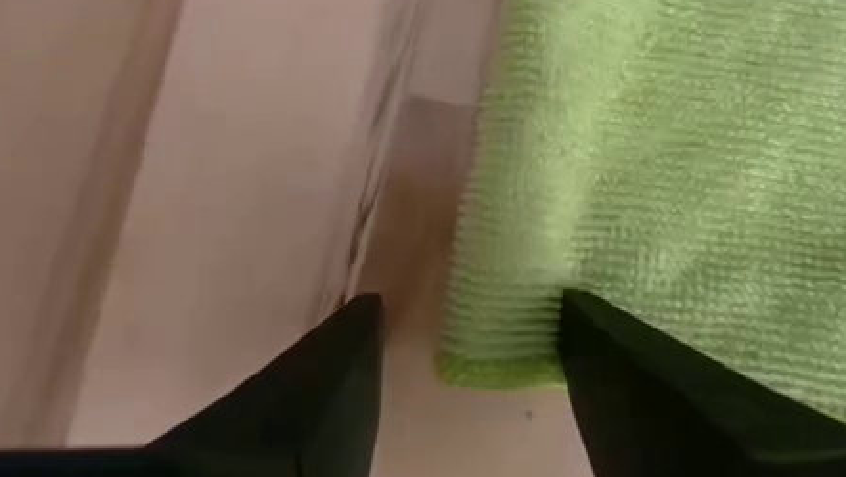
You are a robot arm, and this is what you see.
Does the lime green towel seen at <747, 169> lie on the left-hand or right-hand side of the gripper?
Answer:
Right, no doubt.
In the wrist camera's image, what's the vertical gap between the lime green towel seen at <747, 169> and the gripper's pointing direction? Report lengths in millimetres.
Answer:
Around 26 millimeters up, I think.
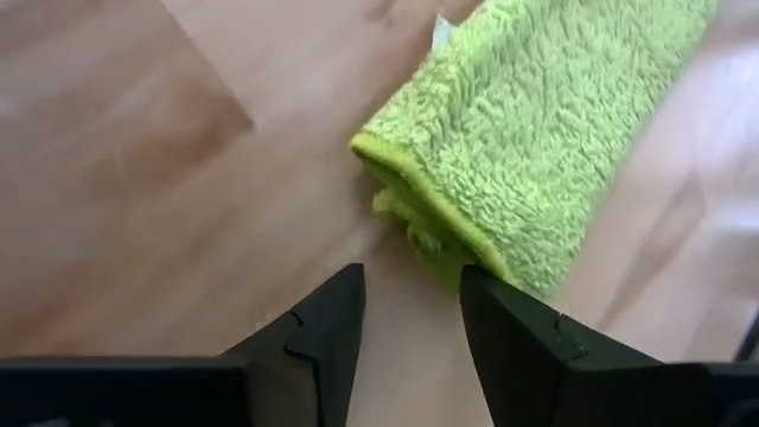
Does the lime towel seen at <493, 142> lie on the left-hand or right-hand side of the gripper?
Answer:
Right, no doubt.
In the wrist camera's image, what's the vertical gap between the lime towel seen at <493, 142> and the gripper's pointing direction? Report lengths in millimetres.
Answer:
Around 38 millimeters up, I think.
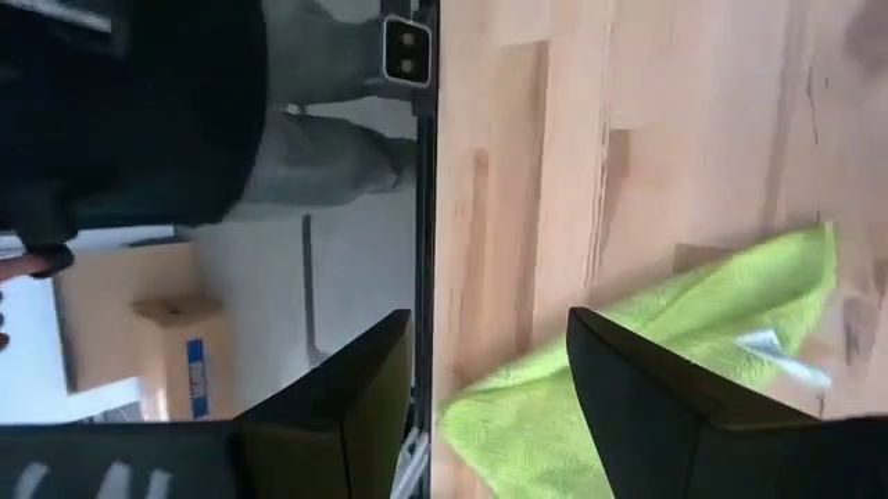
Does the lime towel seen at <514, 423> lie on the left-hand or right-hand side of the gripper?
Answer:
Right, no doubt.
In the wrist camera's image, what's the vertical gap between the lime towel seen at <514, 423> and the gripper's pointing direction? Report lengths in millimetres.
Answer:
Around 185 millimeters down, I think.
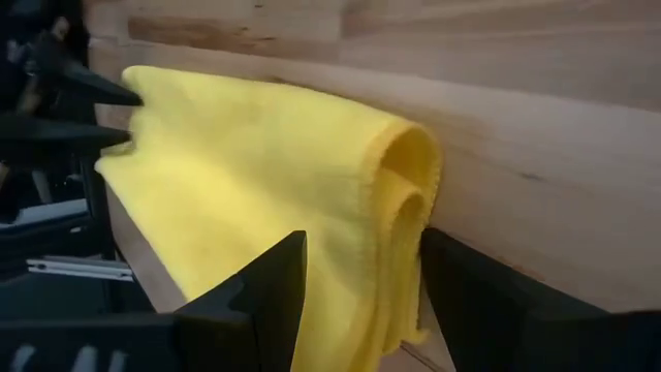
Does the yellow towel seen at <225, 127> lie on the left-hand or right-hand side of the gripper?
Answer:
Left, no doubt.
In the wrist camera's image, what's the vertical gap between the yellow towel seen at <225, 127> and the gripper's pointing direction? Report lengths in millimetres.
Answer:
Around 25 millimeters up, I think.
